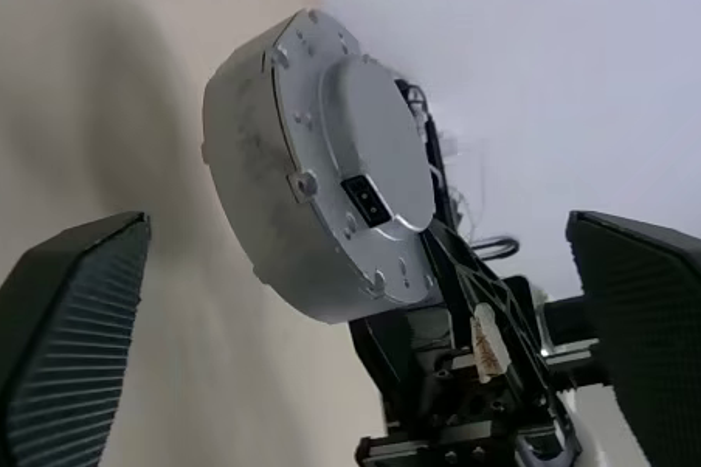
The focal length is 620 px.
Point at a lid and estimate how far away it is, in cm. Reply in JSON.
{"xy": [383, 140], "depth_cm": 15.8}
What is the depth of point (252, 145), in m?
0.134
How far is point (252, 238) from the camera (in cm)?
13.7
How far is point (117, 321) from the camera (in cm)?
8.6
